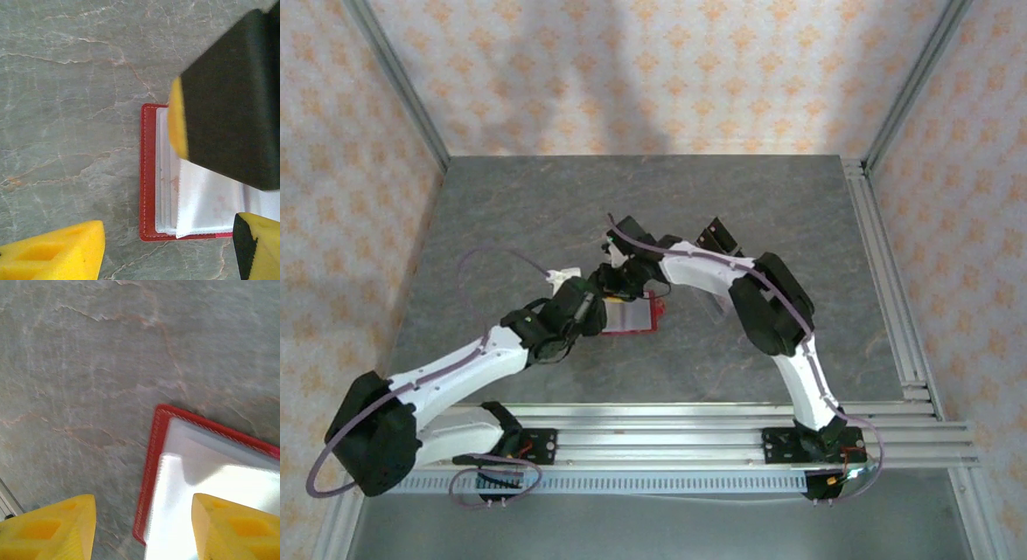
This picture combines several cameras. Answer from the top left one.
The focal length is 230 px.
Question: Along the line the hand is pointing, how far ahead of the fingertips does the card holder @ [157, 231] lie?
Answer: 2.1 inches

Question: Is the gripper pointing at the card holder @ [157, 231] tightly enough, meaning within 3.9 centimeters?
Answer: No

